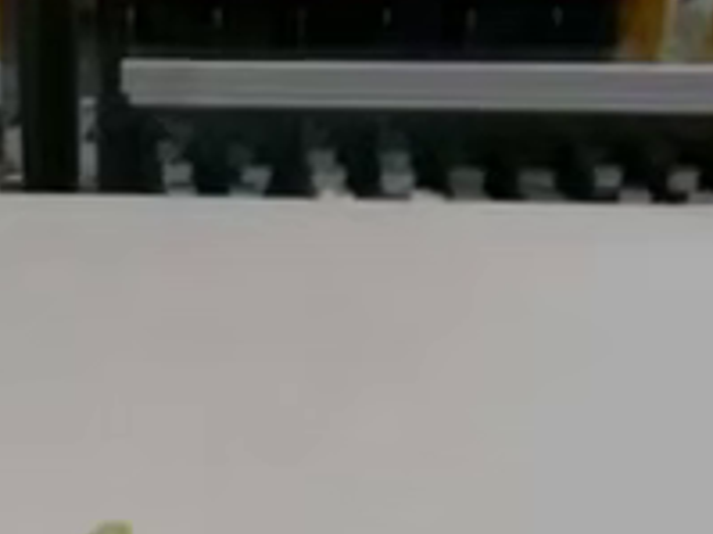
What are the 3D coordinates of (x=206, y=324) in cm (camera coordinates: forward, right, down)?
(47.0, -6.0, 2.3)

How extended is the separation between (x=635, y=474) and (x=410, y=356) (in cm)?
9.6

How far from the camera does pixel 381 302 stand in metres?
0.503

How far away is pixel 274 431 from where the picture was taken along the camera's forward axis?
1.335 feet

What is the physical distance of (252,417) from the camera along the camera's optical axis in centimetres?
41.3

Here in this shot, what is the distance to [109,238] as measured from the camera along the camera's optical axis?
1.761 feet

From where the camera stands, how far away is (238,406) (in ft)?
1.375

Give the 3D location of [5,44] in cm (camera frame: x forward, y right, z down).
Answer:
(97.3, -29.1, -18.6)

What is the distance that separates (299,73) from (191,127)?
0.867 feet

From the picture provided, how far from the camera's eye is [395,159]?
124.2cm

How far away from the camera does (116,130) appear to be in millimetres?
1039

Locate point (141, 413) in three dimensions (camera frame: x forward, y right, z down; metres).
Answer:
(0.407, -0.075, 0.051)

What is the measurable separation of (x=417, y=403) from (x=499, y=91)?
0.692 m

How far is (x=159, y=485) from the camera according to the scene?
371 mm

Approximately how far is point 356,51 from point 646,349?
65.1cm

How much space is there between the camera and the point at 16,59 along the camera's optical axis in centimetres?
96.4
